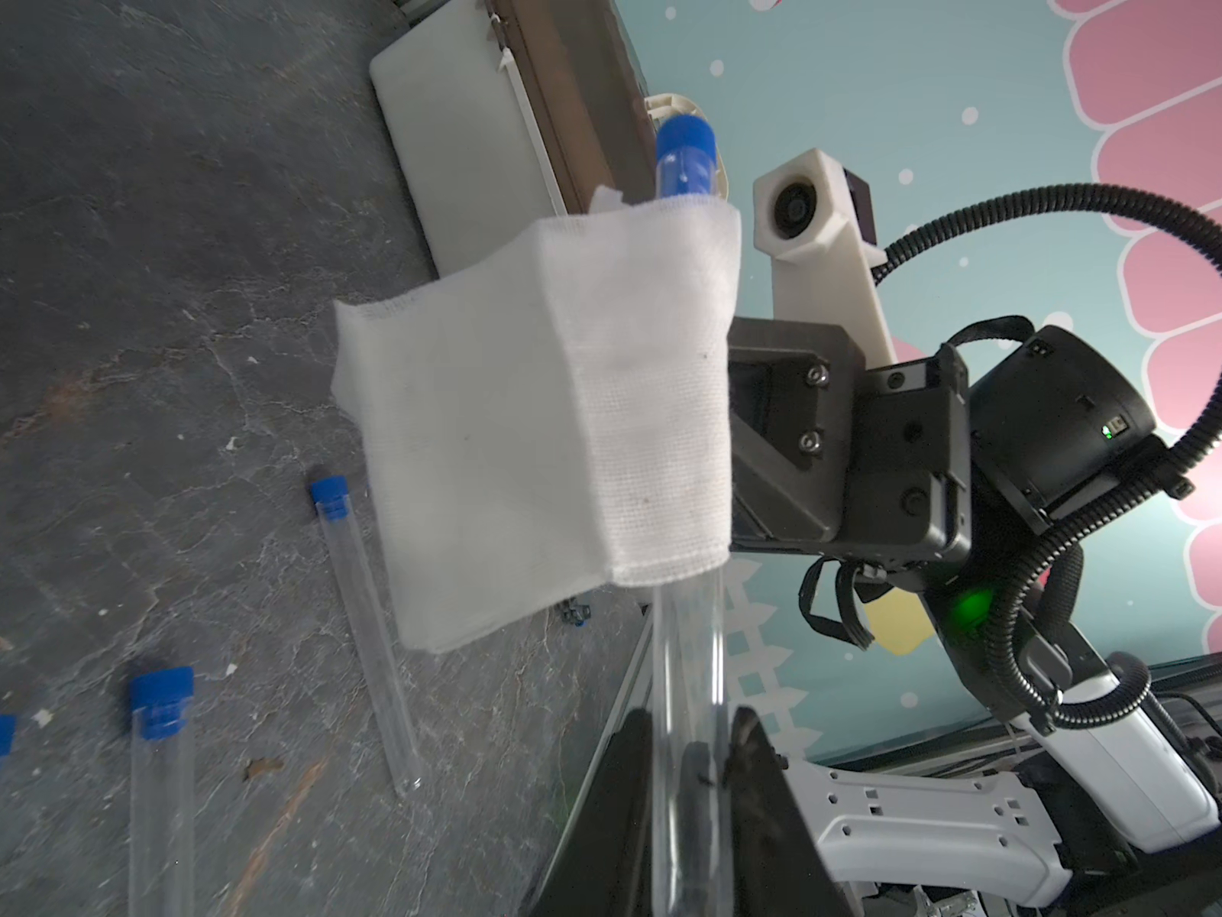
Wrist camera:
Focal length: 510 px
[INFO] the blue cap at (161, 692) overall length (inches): 0.9
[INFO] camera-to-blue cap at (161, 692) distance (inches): 7.2
